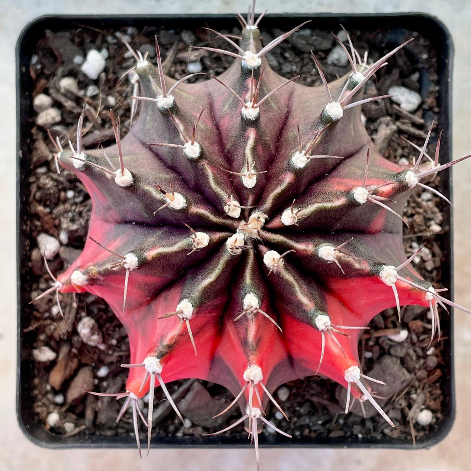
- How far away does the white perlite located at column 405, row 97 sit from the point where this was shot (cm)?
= 13.4
